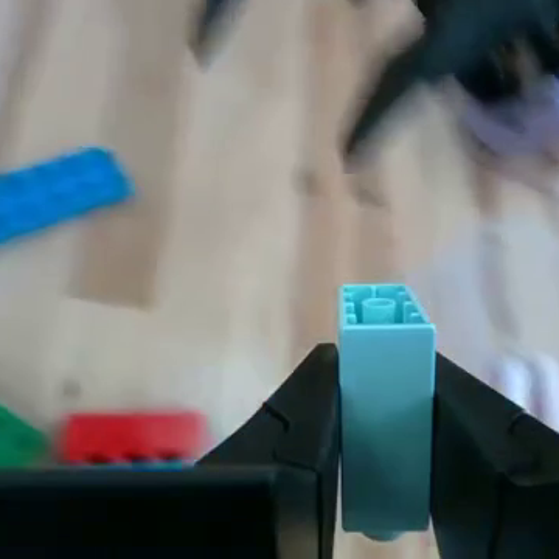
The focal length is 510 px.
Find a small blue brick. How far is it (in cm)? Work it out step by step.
Pixel: (5, 207)
Opposite edges: (18, 172), (37, 229)
Size in the image = √((37 − 18)² + (229 − 172)²) = 60 px
Physical size ≈ 3.3 cm
Distance from the camera = focal length × physical size ÷ size in the image = 510 × 3.3 ÷ 60 = 28.1 cm
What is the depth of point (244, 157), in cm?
35.5
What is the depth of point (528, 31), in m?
0.177
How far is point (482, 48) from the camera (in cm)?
17.2
